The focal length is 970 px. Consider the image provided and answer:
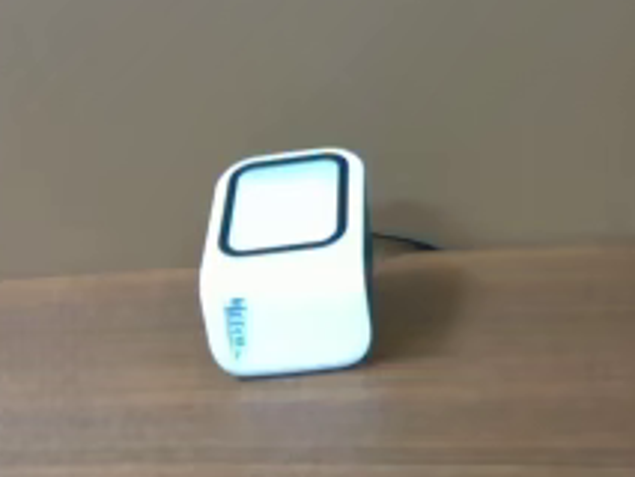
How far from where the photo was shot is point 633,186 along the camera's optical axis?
590 millimetres

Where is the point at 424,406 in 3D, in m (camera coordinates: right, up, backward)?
(0.053, -0.083, -0.470)

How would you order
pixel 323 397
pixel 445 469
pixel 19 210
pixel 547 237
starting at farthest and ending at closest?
pixel 19 210, pixel 547 237, pixel 323 397, pixel 445 469

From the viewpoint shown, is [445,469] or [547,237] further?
[547,237]

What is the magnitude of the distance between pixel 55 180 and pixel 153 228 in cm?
7.6

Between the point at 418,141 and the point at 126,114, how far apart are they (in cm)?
19.6

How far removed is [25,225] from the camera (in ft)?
2.34

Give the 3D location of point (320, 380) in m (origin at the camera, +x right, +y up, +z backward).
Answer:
(0.002, -0.076, -0.514)

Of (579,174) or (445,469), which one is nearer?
(445,469)

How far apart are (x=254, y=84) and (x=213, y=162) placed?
2.51 inches

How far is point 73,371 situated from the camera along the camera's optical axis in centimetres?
57.6

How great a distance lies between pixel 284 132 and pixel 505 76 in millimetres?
147

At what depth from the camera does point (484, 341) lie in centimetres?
51.9

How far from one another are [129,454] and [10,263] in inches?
11.73

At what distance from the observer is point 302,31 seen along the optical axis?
602mm

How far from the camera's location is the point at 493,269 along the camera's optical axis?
60.1 centimetres

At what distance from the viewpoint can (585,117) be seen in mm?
581

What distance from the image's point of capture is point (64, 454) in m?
0.49

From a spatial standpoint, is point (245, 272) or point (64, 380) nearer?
point (245, 272)

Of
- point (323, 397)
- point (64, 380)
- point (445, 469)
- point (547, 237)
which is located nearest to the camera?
point (445, 469)

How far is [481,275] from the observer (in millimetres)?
595

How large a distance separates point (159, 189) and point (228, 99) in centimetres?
8.6

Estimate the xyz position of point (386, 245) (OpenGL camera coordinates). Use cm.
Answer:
(4.7, -0.5, -64.7)
